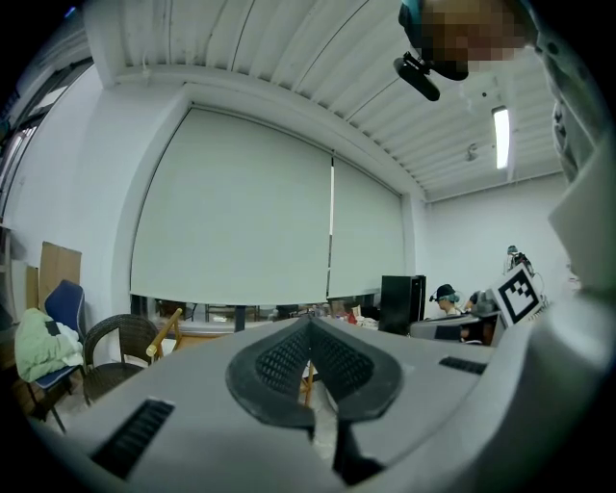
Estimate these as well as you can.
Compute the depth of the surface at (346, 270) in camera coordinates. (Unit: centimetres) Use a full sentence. The surface at (346, 270) appears at a camera distance of 167.4 cm.
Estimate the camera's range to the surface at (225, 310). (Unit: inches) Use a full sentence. From the viewpoint of this photo, the surface at (225, 310) is 52.8 in away.
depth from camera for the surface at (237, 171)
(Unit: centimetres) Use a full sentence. In camera coordinates, the surface at (237, 171) has a depth of 114.3 cm.
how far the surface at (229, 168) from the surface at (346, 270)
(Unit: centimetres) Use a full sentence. The real-world distance between the surface at (229, 168) and the surface at (346, 270) is approximately 160.9 cm.
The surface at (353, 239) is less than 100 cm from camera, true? Nope
